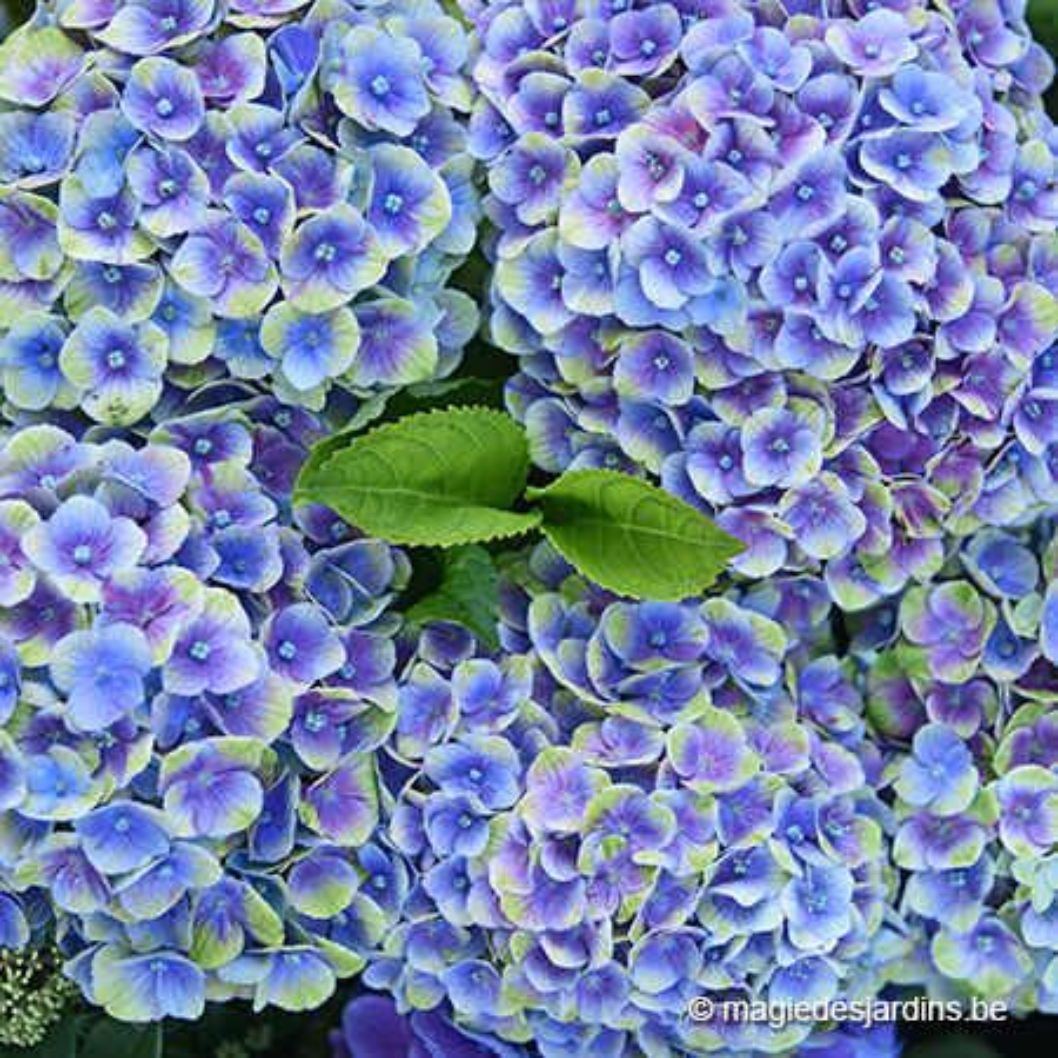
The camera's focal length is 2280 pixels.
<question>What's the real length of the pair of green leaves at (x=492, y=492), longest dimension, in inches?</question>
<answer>5.7 in</answer>
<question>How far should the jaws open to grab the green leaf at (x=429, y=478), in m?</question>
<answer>0.043 m</answer>
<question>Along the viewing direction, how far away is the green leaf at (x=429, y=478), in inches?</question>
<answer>30.2 in</answer>
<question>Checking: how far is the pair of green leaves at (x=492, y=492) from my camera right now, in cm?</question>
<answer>79.3 cm</answer>
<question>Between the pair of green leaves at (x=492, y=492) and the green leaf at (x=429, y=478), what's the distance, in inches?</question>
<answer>1.3 in</answer>
